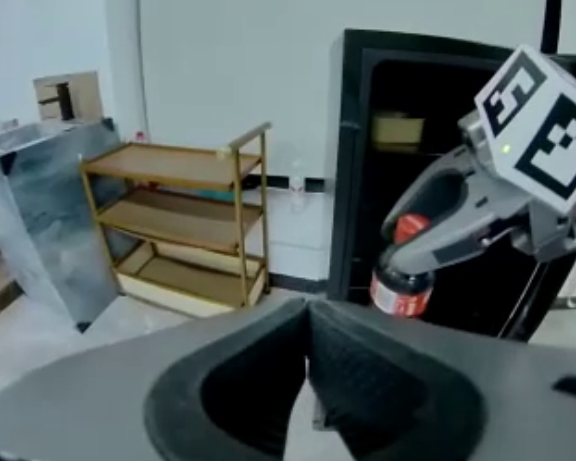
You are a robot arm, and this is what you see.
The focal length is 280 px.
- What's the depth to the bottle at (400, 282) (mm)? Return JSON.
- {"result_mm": 253}
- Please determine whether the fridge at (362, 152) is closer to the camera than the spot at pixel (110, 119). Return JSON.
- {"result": true}
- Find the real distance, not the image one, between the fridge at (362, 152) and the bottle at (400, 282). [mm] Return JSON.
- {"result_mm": 169}
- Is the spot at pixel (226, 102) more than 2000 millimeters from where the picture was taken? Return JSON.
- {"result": false}
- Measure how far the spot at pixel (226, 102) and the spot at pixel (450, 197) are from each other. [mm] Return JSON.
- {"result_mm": 1111}
